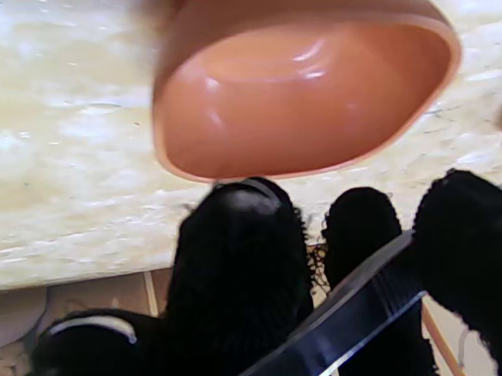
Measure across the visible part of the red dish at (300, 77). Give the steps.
Real size ≈ 8.6 cm
Opposite edges: (155, 77), (460, 60)
Apparent size = √((460 − 155)² + (77 − 60)²) = 305 px
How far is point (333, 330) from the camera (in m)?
0.09
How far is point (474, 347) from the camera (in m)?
0.51
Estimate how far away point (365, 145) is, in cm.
19.0
